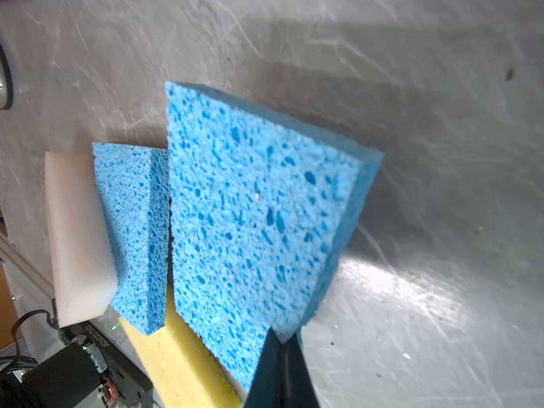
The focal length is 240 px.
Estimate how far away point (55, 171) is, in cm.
17.5
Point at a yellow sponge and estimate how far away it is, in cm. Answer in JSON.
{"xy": [192, 386], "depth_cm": 18.6}
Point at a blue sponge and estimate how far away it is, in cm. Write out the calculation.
Position in the image: (131, 168)
Endpoints: (130, 145), (136, 328)
Size in pixels = √((136 − 130)² + (328 − 145)²) = 183 px
Actual size ≈ 12.0 cm
Distance from the camera = focal length × actual size / size in pixels = 240 × 12.0 / 183 = 15.7 cm
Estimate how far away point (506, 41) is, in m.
0.077
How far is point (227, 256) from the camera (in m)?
0.093
